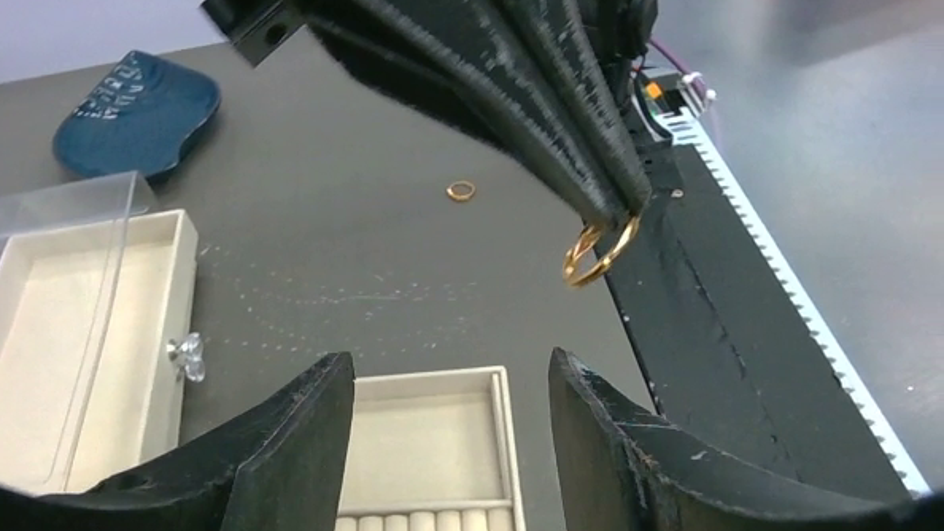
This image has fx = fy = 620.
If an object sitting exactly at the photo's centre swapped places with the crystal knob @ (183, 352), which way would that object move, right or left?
Left
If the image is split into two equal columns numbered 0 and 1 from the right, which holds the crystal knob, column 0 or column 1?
Column 1
